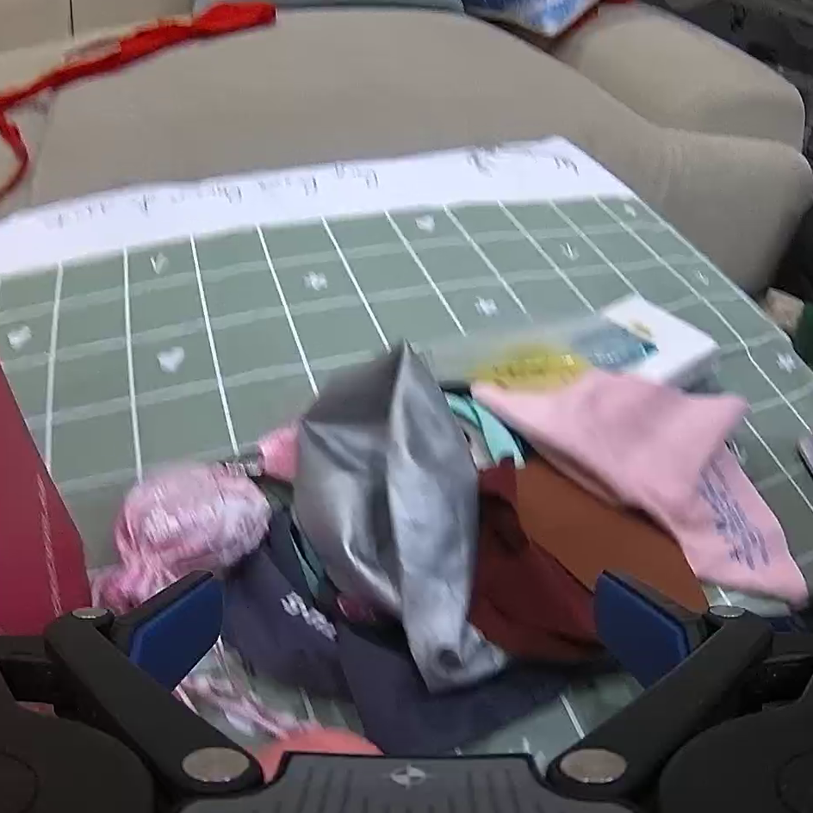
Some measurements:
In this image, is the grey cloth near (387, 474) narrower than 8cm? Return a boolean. True
